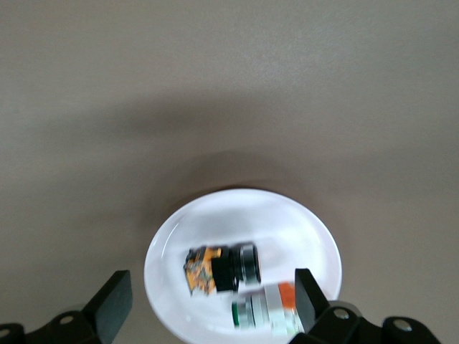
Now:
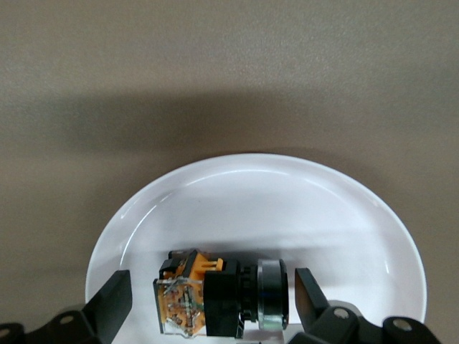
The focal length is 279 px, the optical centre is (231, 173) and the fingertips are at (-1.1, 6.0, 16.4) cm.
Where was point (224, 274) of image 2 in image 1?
[222, 257]
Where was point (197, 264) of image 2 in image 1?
[206, 254]
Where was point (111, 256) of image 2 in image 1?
[155, 257]
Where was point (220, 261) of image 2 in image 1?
[219, 250]
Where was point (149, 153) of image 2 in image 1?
[170, 193]
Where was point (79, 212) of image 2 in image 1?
[133, 234]
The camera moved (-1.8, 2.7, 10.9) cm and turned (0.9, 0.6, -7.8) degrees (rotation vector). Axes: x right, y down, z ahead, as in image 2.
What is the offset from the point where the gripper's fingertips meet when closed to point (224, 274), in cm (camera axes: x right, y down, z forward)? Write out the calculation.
Same point in image 1: (222, 257)
Lens distortion: small
With the camera's turn undone = (222, 257) rotated by (-0.9, -0.6, 7.8) degrees = (207, 260)
Disparity in x = 207 - 224 = -17 px
Pixels from centre = 207 - 231 = -24 px
Depth = (focal length * move right - pixels from centre * move ahead) / disparity = (279 * (-1.8) - (-24) * 10.9) / (-17) = (-502.2 - (-261.6)) / (-17) = -240.6 / (-17) = 14.2 cm
Right of the camera = (x - centre x) * depth / focal length = (224 - 231) * 14.2 / 279 = -0.4 cm
Down from the camera = (y - centre y) * depth / focal length = (274 - 173) * 14.2 / 279 = 5.1 cm
Offset = (right, down, depth) - fingertips = (-0.4, 5.1, 14.2) - (-1.1, 6.0, 16.4) = (0.7, -0.9, -2.2) cm
Between the fingers? maybe
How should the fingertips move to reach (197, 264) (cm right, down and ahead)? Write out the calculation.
Same point in image 1: (206, 254)
Lens distortion: small, but the parallax is too slight for a reliable depth
Depth ~ 15.0 cm
Right of the camera = (x - centre x) * depth / focal length = (197 - 231) * 15.0 / 279 = -1.8 cm
Down from the camera = (y - centre y) * depth / focal length = (264 - 173) * 15.0 / 279 = 4.9 cm
Offset = (right, down, depth) - fingertips = (-1.8, 4.9, 15.0) - (-1.1, 6.0, 16.4) = (-0.7, -1.1, -1.4) cm
Between the fingers? maybe
